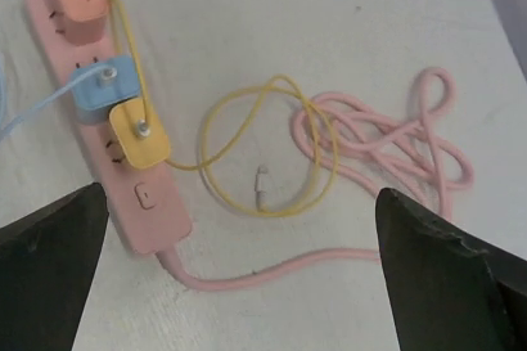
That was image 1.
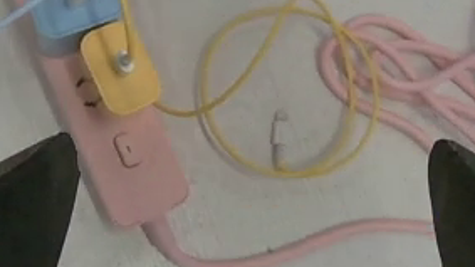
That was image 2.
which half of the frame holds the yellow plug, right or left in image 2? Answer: Left
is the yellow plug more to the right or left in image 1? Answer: Left
